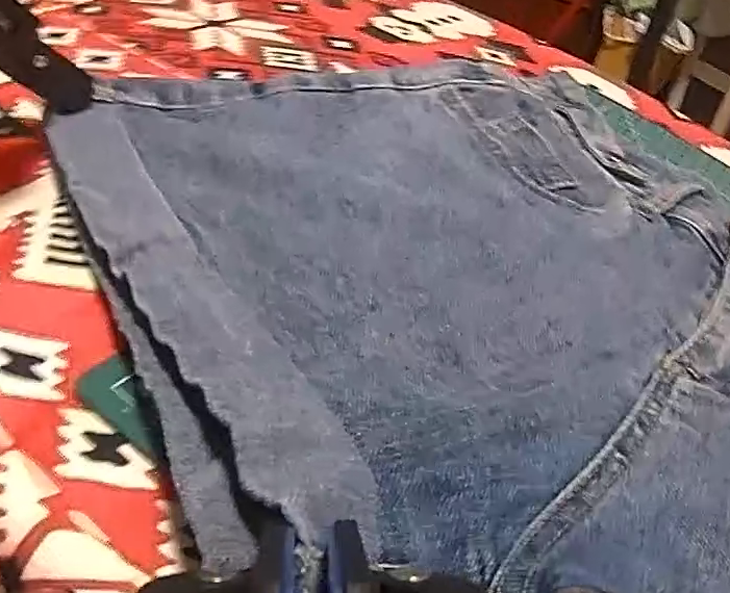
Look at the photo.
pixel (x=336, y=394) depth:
0.242 metres
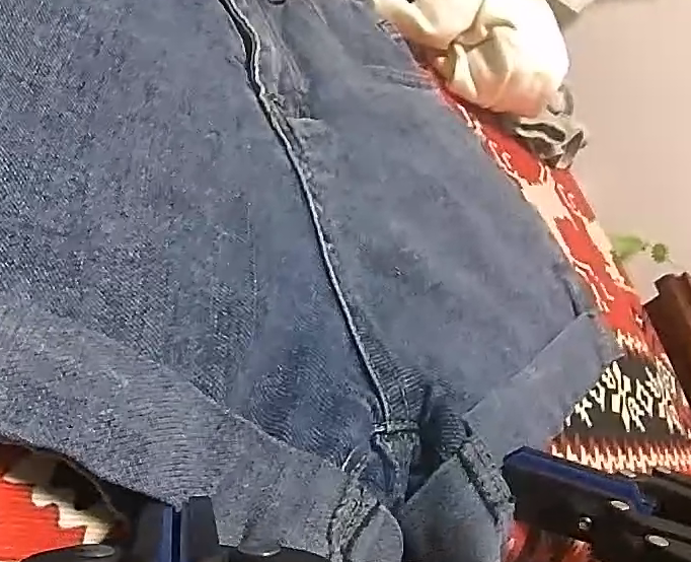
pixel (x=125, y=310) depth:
0.183 metres
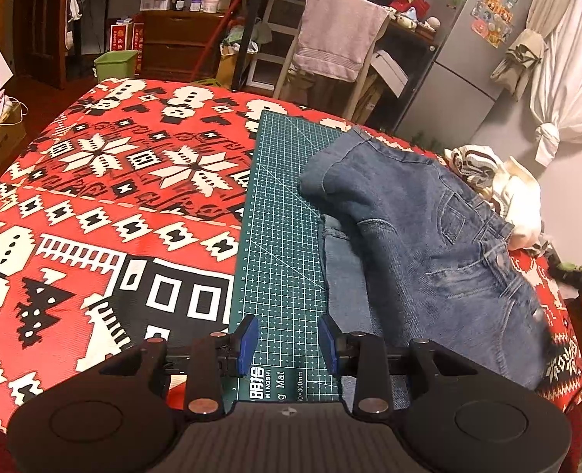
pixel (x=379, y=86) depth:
1.436 metres
